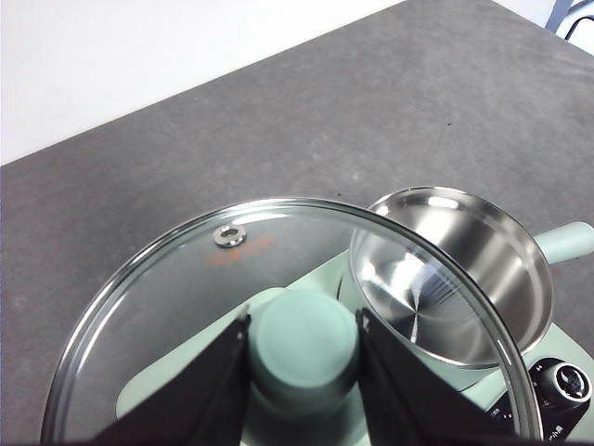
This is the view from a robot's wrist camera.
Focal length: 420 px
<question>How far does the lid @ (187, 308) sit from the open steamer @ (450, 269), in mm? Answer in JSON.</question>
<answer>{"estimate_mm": 104}</answer>
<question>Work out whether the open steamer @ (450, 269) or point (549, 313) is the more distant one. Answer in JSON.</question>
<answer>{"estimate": "point (549, 313)"}</answer>
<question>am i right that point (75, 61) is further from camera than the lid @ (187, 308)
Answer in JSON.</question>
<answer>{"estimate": true}</answer>
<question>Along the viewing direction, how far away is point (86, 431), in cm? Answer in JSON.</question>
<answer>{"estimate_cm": 13.4}</answer>
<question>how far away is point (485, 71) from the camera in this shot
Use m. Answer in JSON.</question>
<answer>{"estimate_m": 0.719}</answer>
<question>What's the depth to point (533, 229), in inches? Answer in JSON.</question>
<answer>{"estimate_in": 21.0}</answer>
